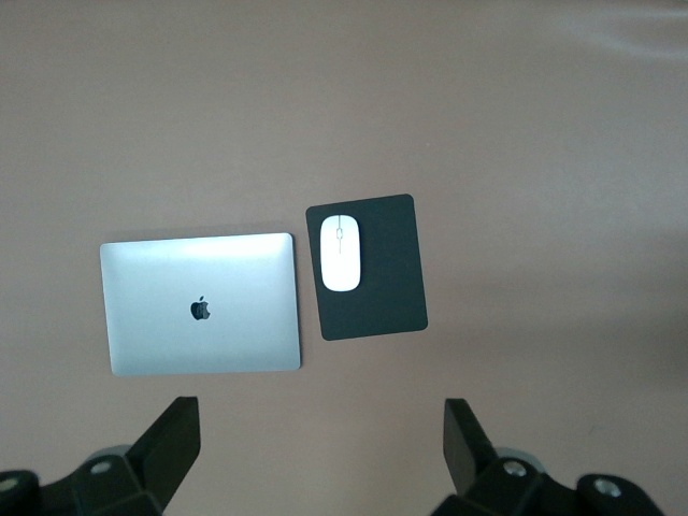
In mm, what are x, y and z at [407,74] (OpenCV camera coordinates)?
(90, -280, 618)

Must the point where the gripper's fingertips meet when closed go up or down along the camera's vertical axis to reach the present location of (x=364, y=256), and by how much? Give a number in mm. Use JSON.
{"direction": "up", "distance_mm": 72}

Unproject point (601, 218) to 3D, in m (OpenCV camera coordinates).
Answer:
(0.380, -0.066, 0.619)

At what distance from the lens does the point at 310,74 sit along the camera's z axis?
0.623m

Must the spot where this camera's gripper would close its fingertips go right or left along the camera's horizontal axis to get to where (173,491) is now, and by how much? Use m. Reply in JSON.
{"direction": "left", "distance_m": 0.044}

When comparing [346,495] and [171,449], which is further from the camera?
[346,495]

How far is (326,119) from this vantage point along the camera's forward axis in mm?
626

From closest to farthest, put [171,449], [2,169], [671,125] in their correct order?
[171,449] < [671,125] < [2,169]

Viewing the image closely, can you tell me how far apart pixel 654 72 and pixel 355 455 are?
28.74 inches

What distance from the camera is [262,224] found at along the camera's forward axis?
2.101 feet

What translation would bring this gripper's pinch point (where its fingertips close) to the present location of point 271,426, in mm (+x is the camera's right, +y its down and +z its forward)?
(-111, 198, 497)

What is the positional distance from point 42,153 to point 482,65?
689 mm

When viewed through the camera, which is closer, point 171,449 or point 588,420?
point 171,449

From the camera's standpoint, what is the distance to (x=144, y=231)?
2.129 feet

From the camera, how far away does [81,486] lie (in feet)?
0.320

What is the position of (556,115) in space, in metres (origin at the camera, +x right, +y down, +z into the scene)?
(0.310, -0.218, 0.613)

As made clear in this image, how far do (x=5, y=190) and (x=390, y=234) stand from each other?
2.002ft

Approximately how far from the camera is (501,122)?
24.27 inches

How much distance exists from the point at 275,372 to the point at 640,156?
2.099 ft

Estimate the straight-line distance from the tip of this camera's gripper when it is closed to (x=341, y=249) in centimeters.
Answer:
47.2

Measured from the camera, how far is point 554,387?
2.094 ft

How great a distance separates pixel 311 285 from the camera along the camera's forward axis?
644 millimetres

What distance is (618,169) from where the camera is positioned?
24.16 inches

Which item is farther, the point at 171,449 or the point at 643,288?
the point at 643,288

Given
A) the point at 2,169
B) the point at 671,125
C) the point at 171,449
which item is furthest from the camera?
the point at 2,169

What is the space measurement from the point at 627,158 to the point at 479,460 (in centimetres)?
65.9

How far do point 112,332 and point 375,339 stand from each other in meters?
0.417
